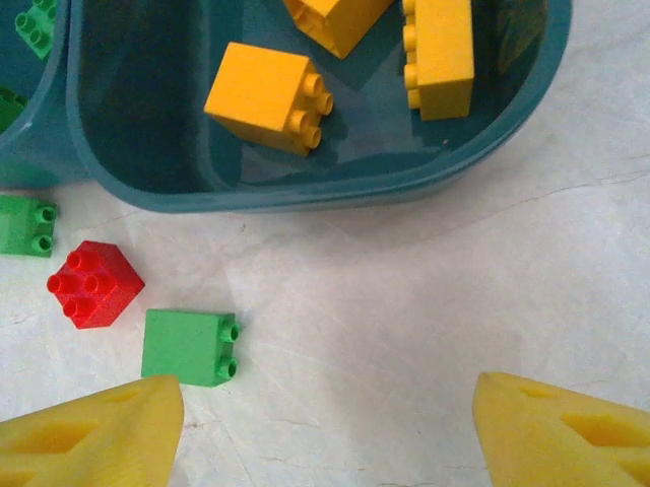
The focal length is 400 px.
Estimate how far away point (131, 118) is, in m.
0.165
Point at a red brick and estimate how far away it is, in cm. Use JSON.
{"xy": [94, 283], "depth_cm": 19.0}
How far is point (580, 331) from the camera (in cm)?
14.8
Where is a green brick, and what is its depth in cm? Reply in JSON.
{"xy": [190, 347], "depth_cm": 17.6}
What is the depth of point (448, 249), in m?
0.165
